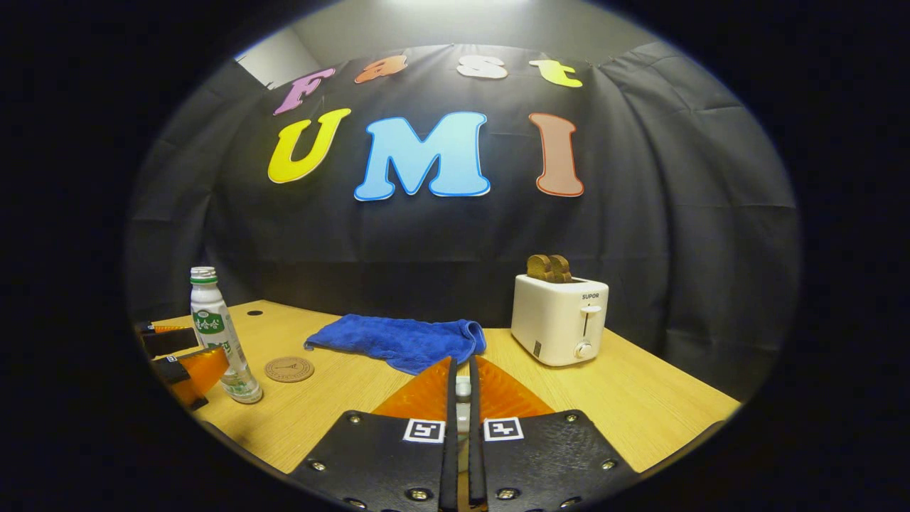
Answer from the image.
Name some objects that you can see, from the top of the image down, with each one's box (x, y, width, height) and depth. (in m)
colorful letter cutout: [268, 108, 83, 75], 0.541 m
colorful letter cutout: [354, 112, 137, 89], 0.532 m
colorful letter cutout: [529, 113, 55, 84], 0.558 m
white toaster: [511, 274, 98, 92], 0.310 m
blue towel: [304, 314, 182, 61], 0.380 m
round brown coaster: [264, 356, 50, 27], 0.251 m

